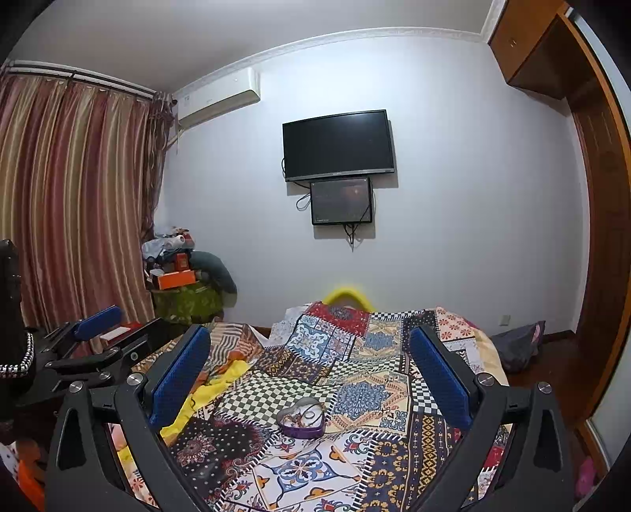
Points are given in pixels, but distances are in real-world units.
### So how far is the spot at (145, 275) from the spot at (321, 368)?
As the crow flies, the spot at (145, 275) to the spot at (321, 368) is 1.65 m.

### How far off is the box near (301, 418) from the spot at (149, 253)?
The actual distance between the spot at (149, 253) and the box near (301, 418) is close to 1.86 m.

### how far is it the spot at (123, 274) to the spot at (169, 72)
The actual distance between the spot at (123, 274) and the spot at (169, 72) is close to 1.84 m.

